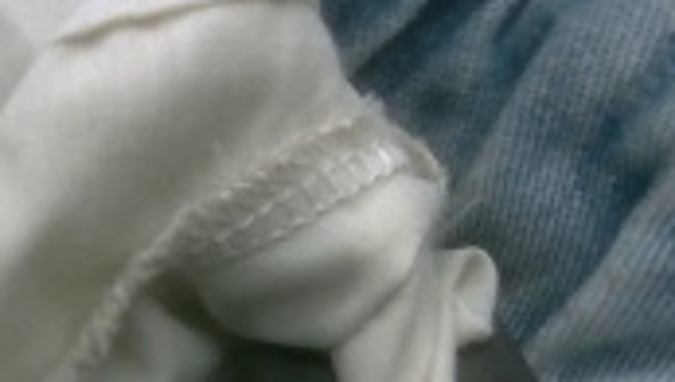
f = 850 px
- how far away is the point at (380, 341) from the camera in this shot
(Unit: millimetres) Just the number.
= 83
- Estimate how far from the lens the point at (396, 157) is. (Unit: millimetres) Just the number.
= 86
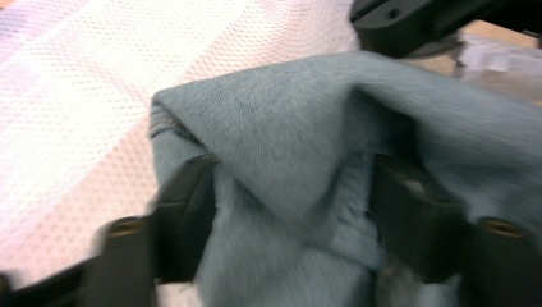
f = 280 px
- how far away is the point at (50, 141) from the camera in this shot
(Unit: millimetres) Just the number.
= 212
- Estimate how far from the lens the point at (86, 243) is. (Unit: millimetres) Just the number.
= 178
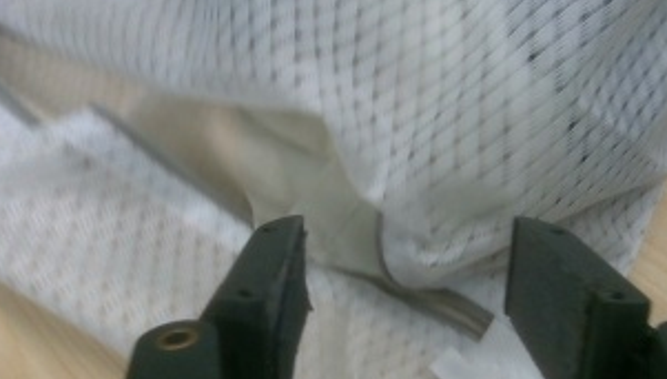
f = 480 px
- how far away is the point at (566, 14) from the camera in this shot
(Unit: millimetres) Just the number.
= 123
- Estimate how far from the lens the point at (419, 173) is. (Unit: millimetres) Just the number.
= 134
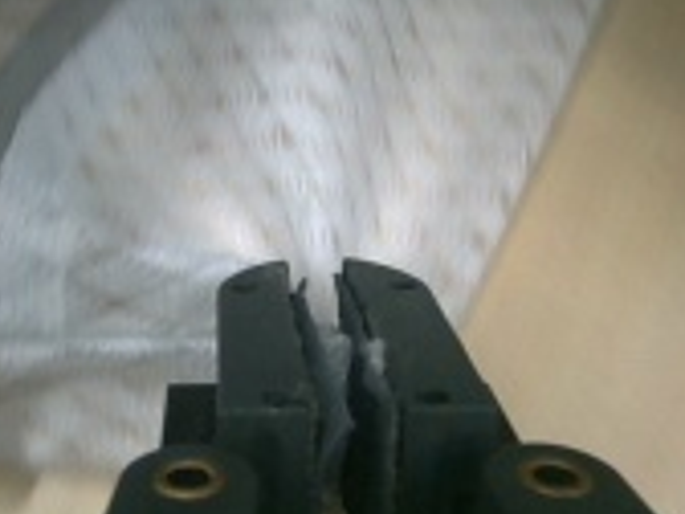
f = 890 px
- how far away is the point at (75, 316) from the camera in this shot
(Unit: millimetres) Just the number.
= 90
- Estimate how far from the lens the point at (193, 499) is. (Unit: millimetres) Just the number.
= 64
